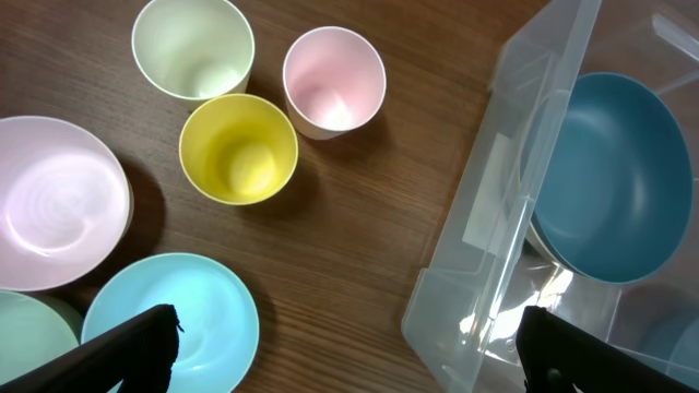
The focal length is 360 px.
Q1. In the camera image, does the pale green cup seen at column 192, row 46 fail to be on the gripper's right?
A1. yes

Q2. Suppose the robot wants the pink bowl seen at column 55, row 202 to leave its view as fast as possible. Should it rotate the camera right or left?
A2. right

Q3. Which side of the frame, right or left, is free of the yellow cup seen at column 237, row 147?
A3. right

